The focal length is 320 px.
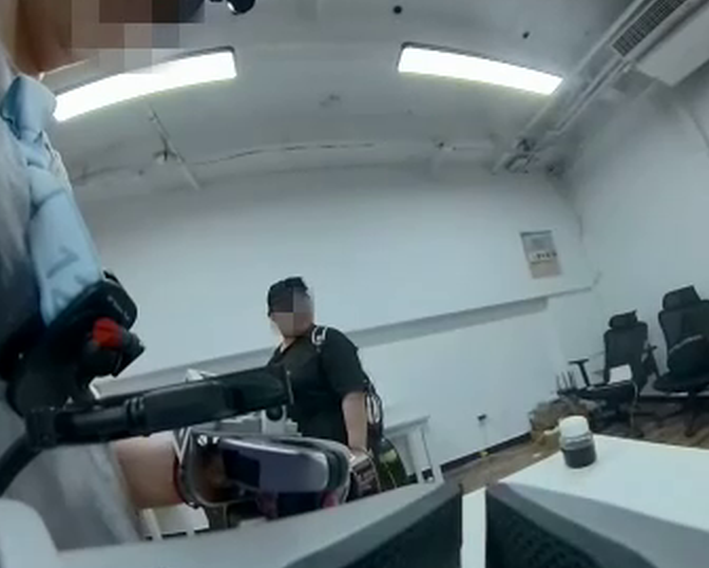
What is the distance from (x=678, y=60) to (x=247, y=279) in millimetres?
3827

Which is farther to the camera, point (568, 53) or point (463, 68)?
point (568, 53)

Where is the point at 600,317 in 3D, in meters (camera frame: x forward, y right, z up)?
(2.852, 2.765, -0.338)

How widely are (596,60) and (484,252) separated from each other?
2077 millimetres

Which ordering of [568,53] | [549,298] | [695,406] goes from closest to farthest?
1. [695,406]
2. [568,53]
3. [549,298]

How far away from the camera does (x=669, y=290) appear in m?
1.890

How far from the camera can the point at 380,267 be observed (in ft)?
9.490

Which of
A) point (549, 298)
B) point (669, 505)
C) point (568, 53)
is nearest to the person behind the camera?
point (669, 505)

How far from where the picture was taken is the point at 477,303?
9.355 ft

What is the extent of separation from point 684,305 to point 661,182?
115.4 cm

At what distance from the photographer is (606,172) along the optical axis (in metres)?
2.532

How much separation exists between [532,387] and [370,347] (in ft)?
5.580

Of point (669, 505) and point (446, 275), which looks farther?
point (446, 275)

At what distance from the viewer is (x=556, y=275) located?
2956 millimetres

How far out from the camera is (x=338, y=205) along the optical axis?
300.7cm

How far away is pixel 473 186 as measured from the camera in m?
3.147

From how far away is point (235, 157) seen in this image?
2628mm

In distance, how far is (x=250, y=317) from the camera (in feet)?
9.040

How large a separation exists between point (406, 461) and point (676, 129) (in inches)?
148.47

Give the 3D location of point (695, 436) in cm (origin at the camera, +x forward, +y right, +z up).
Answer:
(116.5, 226.3, -103.8)

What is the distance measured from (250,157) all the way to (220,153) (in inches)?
10.80

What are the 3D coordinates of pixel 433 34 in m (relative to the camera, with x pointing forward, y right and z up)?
(1.998, 0.436, 1.832)
